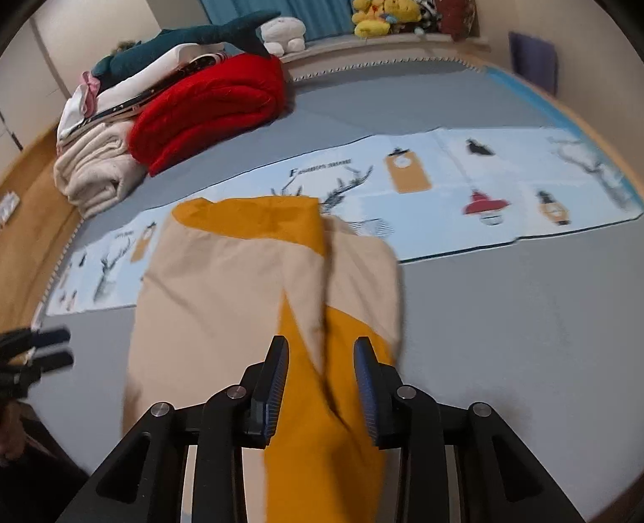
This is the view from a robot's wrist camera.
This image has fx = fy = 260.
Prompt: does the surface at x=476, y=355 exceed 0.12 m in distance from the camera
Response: Yes.

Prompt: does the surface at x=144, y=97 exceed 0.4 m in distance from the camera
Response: Yes.

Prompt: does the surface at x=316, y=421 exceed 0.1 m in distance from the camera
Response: Yes.

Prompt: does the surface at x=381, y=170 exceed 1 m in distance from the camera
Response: No.

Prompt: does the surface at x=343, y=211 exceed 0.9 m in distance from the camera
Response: No.

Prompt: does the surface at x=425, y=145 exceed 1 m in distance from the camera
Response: No.

